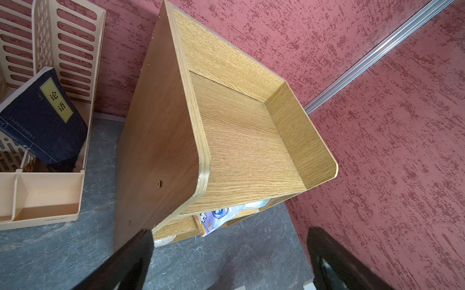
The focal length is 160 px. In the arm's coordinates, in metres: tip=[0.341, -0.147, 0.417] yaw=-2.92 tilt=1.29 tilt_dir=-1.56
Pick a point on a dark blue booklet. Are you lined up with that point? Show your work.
Dark blue booklet: pixel (41, 119)
Spot straight below the gripper: (113, 286)
Gap right in the picture: about -0.231 m
Gap up in the picture: about 0.211 m
Picture right, in the arm's axes = (cos(yaw), sin(yaw)) = (cos(-2.92), sin(-2.92)) = (-0.976, -0.220)
Picture up, in the arm's axes = (-sin(yaw), cos(yaw)) = (0.220, -0.976)
Move = gap right * picture right + gap up * picture up = -0.231 * (-0.976, -0.220) + 0.211 * (0.220, -0.976) = (0.272, -0.155) m
Goal = tip + move = (0.341, -0.147) + (0.272, -0.155) = (0.613, -0.302) m
Length of the move = sqrt(0.272^2 + (-0.155)^2) = 0.313 m
Lined up (within 0.02 m)? 0.313 >= 0.02, so no
